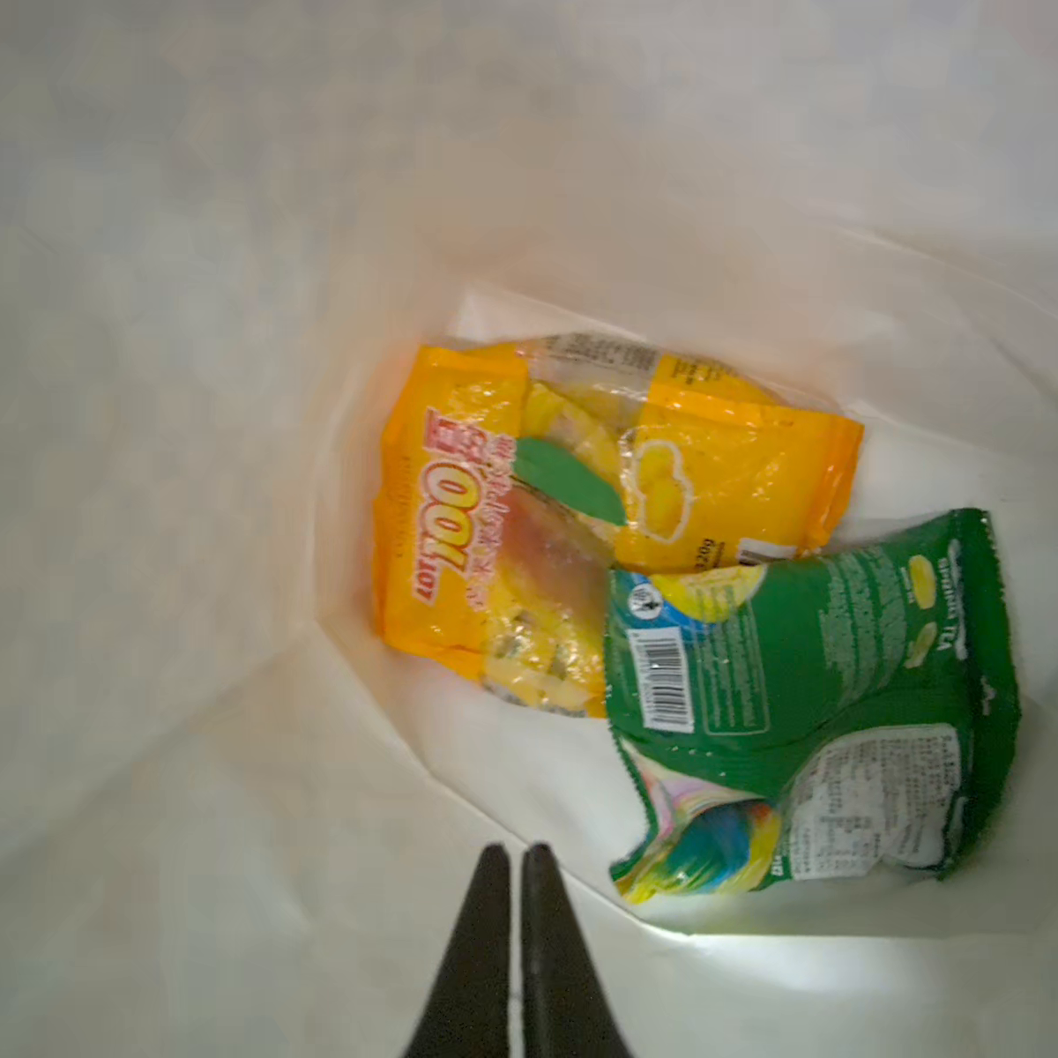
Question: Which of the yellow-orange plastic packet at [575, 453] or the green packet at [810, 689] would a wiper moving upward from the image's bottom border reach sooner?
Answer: the green packet

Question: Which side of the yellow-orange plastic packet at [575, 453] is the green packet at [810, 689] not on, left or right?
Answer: left

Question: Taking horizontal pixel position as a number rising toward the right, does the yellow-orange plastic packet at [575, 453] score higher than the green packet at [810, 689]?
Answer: no

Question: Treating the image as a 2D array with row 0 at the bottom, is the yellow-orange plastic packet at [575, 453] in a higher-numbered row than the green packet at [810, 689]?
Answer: yes

